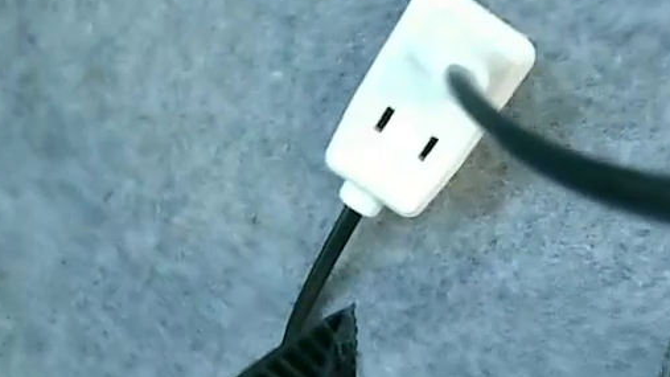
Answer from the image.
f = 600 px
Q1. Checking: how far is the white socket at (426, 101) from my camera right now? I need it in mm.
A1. 147 millimetres

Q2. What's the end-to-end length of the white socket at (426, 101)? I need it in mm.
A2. 60 millimetres

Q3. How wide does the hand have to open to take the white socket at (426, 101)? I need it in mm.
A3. 32 millimetres

